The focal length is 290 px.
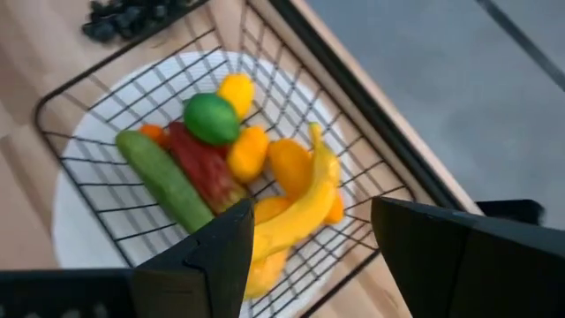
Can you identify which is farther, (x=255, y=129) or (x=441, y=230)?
(x=255, y=129)

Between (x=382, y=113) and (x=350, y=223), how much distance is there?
0.499ft

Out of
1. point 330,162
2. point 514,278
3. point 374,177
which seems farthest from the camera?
point 374,177

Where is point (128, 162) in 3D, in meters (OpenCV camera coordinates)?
(-0.171, 0.002, 0.308)

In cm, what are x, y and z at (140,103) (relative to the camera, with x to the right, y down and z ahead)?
(-20.0, -7.8, 39.0)

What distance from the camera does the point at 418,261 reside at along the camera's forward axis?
0.250 ft

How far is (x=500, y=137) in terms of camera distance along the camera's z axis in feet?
4.38

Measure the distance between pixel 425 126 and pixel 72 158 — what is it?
4.407ft

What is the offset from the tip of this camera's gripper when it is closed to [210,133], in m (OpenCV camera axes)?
(-0.092, -0.047, 0.197)

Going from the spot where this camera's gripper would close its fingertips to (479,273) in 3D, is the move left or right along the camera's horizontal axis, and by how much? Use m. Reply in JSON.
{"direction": "right", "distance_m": 0.028}

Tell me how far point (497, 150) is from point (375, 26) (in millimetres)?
828

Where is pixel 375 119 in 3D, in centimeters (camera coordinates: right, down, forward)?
(12.1, -5.5, 38.7)

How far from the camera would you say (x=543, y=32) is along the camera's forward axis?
4.831 ft

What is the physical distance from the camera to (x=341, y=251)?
0.36 metres

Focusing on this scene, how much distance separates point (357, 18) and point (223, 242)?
158.8cm

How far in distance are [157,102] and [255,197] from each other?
0.623 ft

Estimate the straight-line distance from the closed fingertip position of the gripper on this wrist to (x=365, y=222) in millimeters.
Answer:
281

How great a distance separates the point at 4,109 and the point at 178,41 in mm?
244

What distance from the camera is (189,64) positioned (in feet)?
1.34

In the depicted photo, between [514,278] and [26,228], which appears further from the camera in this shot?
[26,228]

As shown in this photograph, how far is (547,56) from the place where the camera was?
144.2 cm

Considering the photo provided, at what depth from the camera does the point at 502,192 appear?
4.201 ft

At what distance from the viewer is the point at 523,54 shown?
143.8 centimetres

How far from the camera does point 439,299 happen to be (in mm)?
68

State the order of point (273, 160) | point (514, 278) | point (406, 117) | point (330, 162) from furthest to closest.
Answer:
point (406, 117) > point (273, 160) > point (330, 162) > point (514, 278)

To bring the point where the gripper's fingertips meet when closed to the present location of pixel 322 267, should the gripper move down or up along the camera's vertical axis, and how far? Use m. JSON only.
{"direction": "down", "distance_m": 0.114}

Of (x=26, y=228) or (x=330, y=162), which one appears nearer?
(x=330, y=162)
